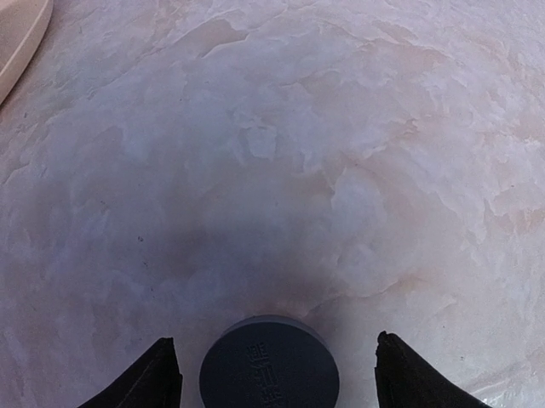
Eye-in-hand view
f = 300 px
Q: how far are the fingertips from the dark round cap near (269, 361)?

0.2 in

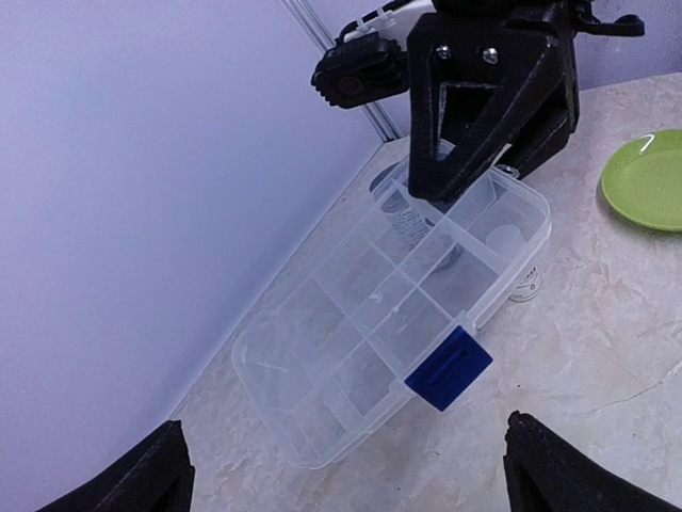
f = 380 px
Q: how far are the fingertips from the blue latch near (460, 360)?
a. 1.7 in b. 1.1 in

a.

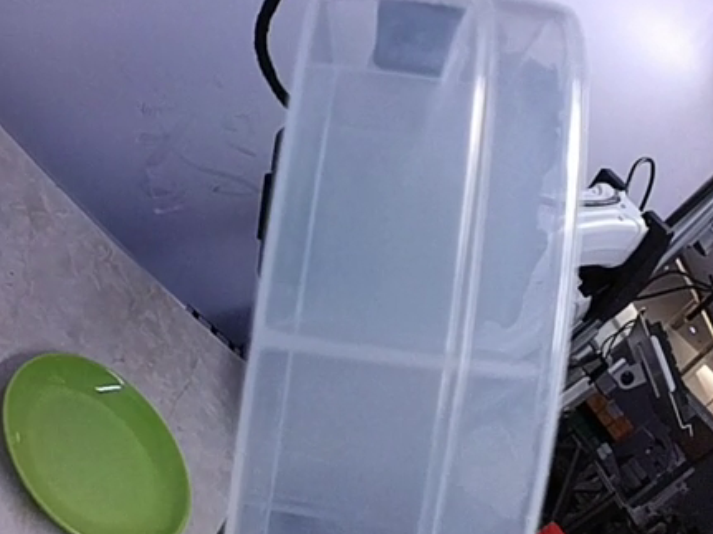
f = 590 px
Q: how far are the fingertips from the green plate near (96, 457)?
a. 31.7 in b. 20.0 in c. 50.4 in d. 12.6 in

d.

